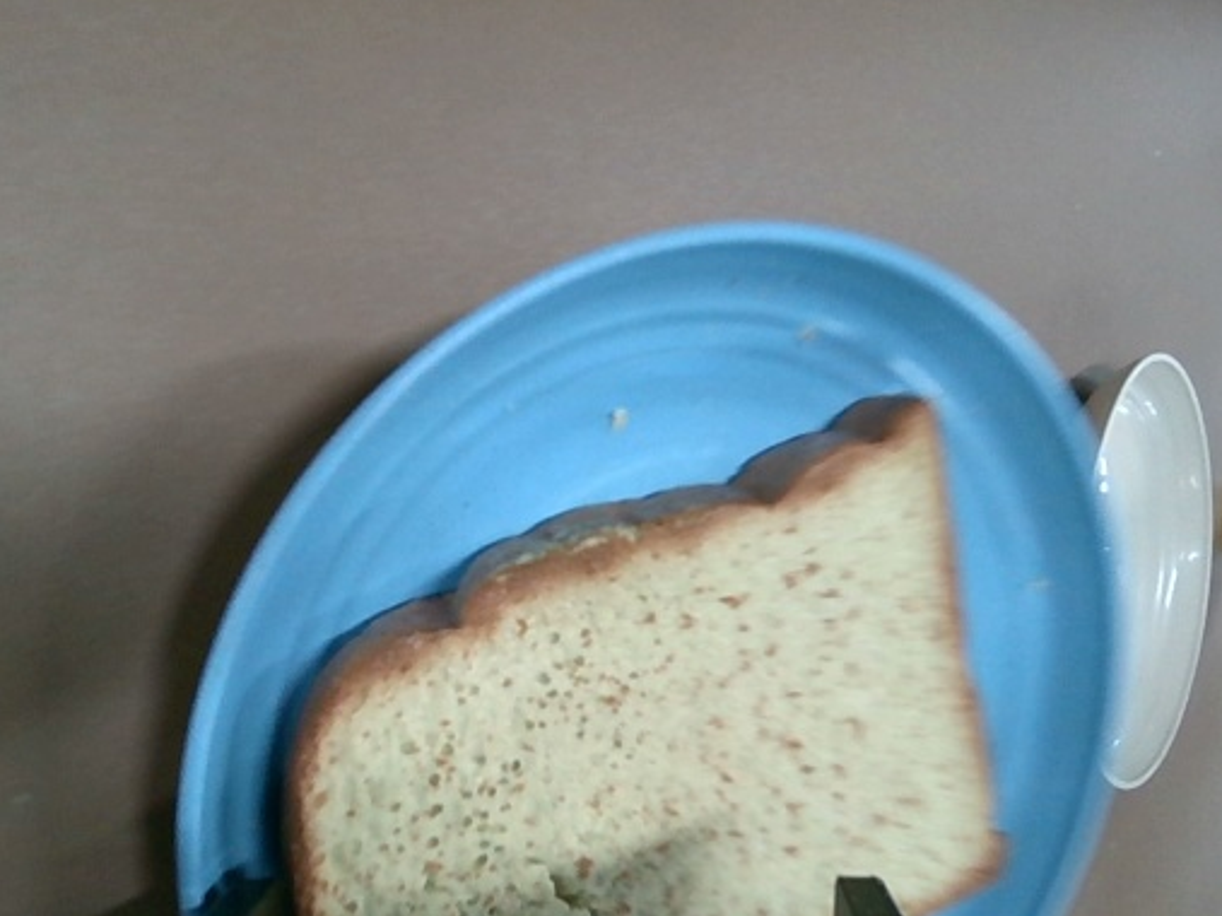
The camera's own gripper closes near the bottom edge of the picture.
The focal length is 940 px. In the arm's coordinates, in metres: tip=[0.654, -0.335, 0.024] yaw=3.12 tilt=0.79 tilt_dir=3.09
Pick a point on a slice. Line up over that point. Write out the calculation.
Slice: at (594, 774)
Where the gripper would land: (548, 889)
Offset right in the image ~ 0.009 m
Offset up in the image ~ 0.020 m
Image right, in the arm's axes = (cos(yaw), sin(yaw)) = (cos(3.12), sin(3.12)) = (-1.000, 0.022)
Image up, in the arm's axes = (-sin(yaw), cos(yaw)) = (-0.022, -1.000)
Move = offset right * image right + offset up * image up = 0.009 * (-1.000, 0.022) + 0.020 * (-0.022, -1.000) = (-0.009, -0.020) m
Target = tip + move = (0.654, -0.335) + (-0.009, -0.020) = (0.645, -0.355) m
Distance to move = sqrt((-0.009)**2 + (-0.020)**2) = 0.022 m
Lined up already (within 0.02 m)? 0.022 >= 0.02, so no
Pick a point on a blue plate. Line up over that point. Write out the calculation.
Blue plate: at (630, 374)
Where the gripper would land: (548, 889)
Offset right in the image ~ 0.034 m
Offset up in the image ~ 0.093 m
Image right, in the arm's axes = (cos(yaw), sin(yaw)) = (cos(3.12), sin(3.12)) = (-1.000, 0.022)
Image up, in the arm's axes = (-sin(yaw), cos(yaw)) = (-0.022, -1.000)
Move = offset right * image right + offset up * image up = 0.034 * (-1.000, 0.022) + 0.093 * (-0.022, -1.000) = (-0.036, -0.092) m
Target = tip + move = (0.654, -0.335) + (-0.036, -0.092) = (0.618, -0.427) m
Distance to move = sqrt((-0.036)**2 + (-0.092)**2) = 0.099 m
Lined up already (within 0.02 m)? 0.099 >= 0.02, so no
